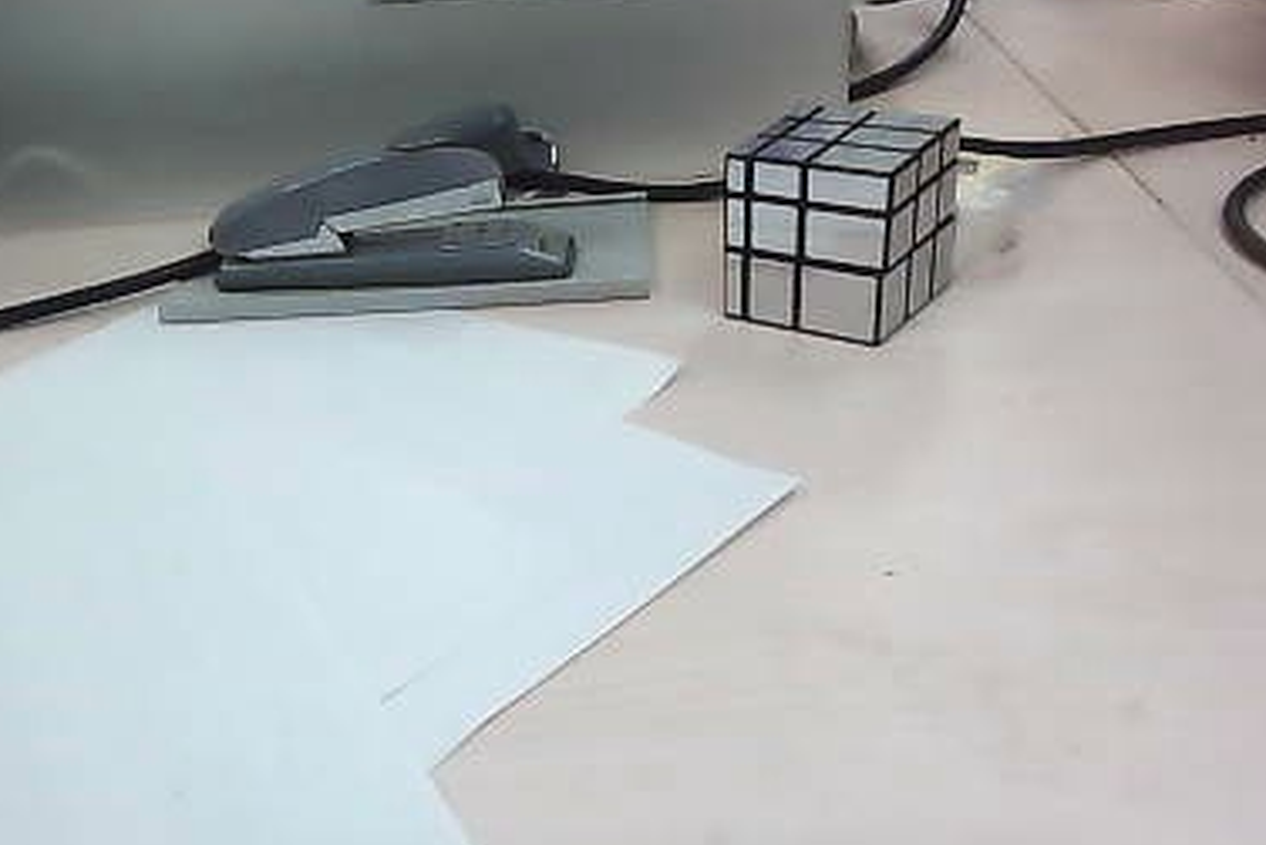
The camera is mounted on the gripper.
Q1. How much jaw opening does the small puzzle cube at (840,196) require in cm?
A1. Best guess: 7.6 cm.

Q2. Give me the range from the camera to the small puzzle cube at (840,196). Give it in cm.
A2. I'd say 47.7 cm.

